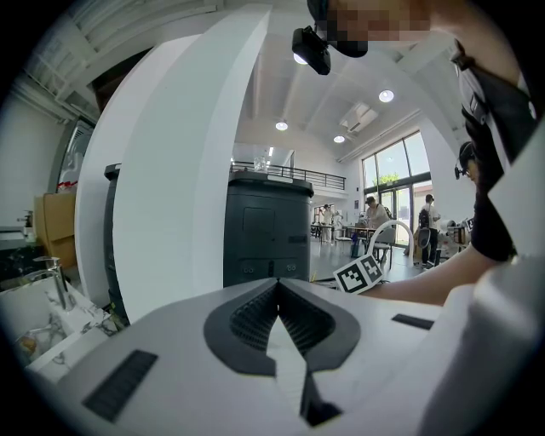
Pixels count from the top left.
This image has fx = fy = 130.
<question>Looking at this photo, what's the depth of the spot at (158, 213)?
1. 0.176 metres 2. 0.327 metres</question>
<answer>1</answer>
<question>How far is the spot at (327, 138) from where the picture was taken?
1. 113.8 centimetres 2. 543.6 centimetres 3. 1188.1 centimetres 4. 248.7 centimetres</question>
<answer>2</answer>
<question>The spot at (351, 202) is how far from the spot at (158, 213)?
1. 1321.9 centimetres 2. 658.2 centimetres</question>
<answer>2</answer>
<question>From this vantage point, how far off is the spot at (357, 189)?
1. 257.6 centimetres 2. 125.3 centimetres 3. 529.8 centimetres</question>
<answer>3</answer>
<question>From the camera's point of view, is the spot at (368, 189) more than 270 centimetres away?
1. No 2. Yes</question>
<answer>2</answer>
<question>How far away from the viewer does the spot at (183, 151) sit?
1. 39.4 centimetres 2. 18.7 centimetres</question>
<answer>2</answer>
